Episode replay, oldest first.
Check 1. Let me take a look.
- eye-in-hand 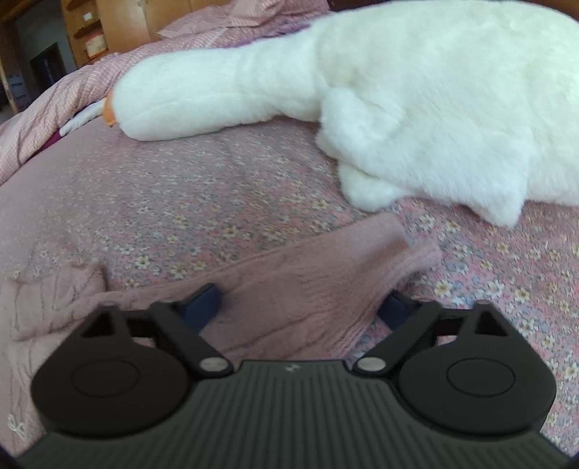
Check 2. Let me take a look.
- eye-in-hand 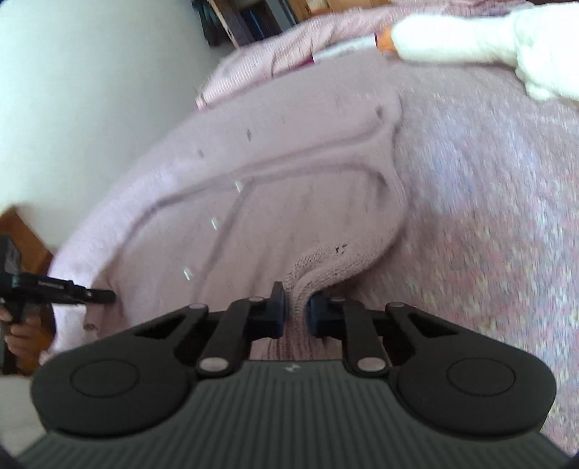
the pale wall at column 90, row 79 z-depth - 1.505 meters
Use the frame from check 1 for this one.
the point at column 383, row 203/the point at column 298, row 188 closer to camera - the point at column 383, row 203
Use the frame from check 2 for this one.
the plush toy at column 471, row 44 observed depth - 0.334 meters
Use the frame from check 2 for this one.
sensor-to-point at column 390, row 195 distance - 0.220 meters
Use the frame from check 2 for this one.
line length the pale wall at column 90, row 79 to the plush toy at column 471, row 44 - 2.504 meters
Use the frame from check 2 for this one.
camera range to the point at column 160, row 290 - 0.258 meters
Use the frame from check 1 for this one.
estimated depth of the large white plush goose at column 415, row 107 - 0.143 meters
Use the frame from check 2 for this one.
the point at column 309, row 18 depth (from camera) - 2.368 meters
